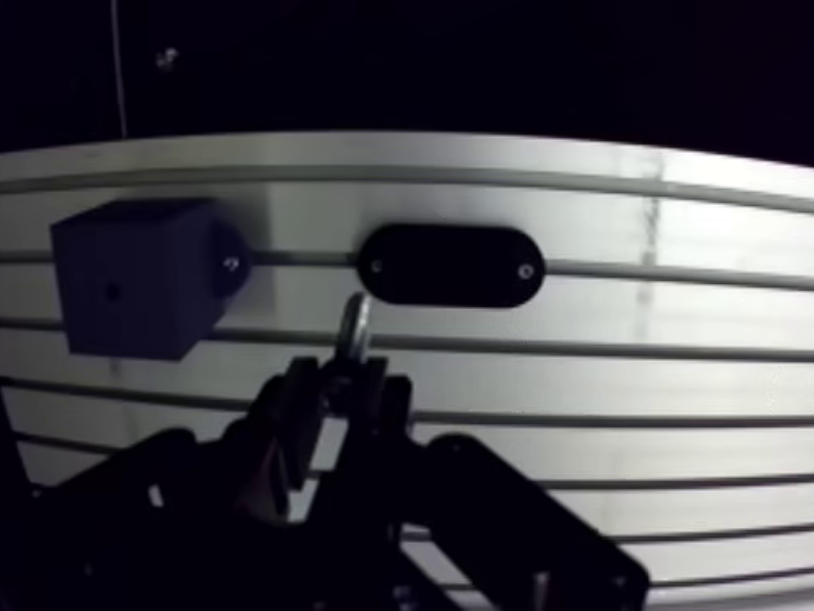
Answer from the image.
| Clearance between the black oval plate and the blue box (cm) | 6.5 |
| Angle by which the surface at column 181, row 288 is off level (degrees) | 86 |
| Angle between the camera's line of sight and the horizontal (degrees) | 71 |
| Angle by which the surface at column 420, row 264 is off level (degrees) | 6 |
